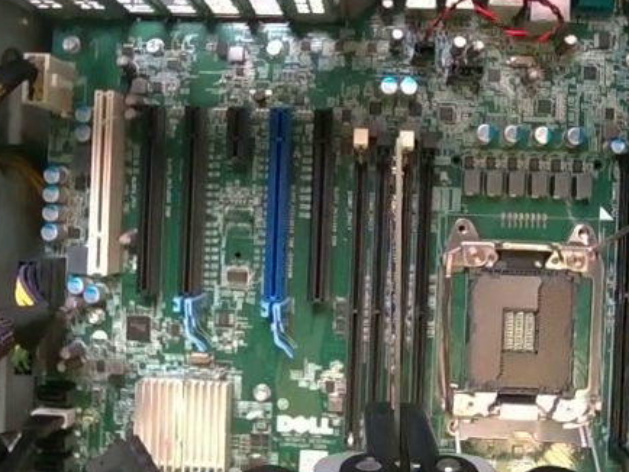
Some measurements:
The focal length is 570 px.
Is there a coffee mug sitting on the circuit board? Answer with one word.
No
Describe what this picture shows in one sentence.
A view into a computer case shows a green Dell motherboard with expansion slots, memory slots, a processor socket and a silver heatsink, with dark gripper fingers at the bottom edge.
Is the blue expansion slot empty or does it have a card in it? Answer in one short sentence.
The blue expansion slot is empty.
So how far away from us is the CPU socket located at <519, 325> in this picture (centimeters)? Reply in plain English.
I'd estimate 26.5 centimetres.
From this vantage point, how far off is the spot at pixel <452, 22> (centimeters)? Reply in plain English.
26.2 centimetres from the camera.
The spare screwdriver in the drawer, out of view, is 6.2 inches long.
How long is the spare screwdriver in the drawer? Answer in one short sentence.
The spare screwdriver is 6.2 inches long.
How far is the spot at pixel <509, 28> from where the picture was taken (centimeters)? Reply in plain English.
25.7 centimetres from the camera.
